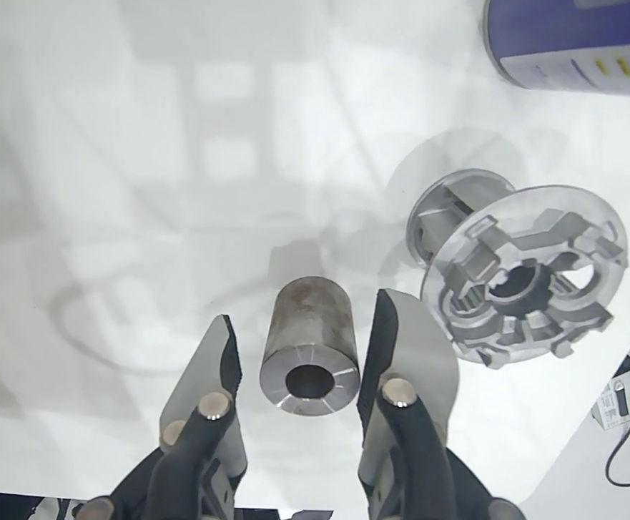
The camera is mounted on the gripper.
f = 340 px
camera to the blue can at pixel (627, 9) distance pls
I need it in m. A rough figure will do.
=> Close to 0.06 meters.
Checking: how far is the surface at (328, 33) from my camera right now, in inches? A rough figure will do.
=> Depth: 5 inches.
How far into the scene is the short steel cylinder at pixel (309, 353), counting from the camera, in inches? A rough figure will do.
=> Somewhere near 4 inches.
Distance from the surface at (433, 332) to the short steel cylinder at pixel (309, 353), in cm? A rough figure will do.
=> Somewhere around 4 centimeters.
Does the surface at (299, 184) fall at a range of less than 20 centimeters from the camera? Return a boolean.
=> True
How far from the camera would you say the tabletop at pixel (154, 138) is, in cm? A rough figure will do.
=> I'd estimate 14 centimeters.
